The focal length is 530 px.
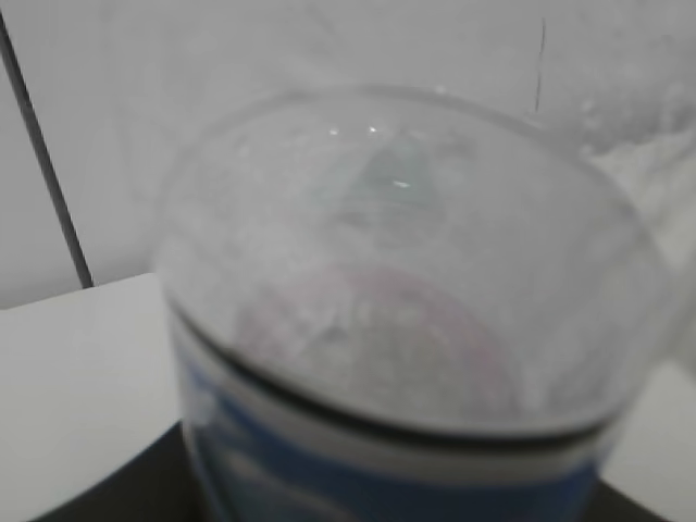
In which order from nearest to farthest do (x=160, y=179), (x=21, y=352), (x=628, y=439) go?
(x=628, y=439)
(x=21, y=352)
(x=160, y=179)

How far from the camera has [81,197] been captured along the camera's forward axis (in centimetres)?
32.9

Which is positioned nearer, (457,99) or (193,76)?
(193,76)

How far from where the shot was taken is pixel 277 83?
1.165 feet

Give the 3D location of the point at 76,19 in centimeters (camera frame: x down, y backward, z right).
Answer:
(-12.1, -29.1, -14.6)

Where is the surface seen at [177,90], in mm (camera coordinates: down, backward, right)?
(-93, -327, -103)

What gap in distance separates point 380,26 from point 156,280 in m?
0.229

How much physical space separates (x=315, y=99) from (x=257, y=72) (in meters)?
0.048

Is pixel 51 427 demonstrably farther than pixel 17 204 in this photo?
No

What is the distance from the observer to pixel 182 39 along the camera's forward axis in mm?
317

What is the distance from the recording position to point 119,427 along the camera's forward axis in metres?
0.238

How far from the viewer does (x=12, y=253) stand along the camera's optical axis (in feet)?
1.072

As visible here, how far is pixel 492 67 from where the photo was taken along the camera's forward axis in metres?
0.432

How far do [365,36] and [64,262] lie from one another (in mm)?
249

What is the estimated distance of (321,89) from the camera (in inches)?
14.70

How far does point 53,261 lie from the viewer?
0.338 metres

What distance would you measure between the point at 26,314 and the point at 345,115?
23.8 cm

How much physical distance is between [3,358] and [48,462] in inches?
3.57

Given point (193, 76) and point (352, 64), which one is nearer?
point (193, 76)

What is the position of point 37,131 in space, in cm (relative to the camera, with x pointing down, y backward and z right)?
(-6.3, -30.4, -17.5)

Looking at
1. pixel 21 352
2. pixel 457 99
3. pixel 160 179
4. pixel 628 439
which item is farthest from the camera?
pixel 457 99

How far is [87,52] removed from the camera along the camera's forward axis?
0.983ft

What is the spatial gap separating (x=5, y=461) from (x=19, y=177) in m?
0.162
